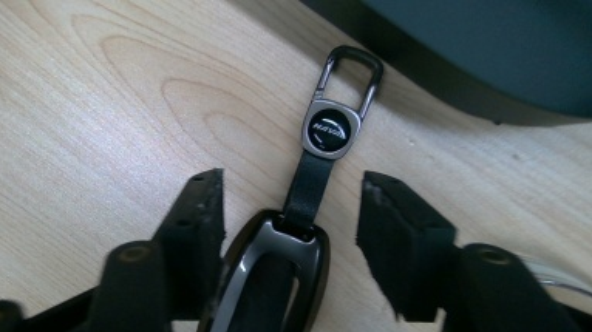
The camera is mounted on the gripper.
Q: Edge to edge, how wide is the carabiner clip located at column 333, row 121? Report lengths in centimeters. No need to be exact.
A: Approximately 2cm.
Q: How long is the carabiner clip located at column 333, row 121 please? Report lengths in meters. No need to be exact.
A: Approximately 0.04m.
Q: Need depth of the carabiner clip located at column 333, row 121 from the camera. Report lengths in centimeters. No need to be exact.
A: Approximately 12cm.
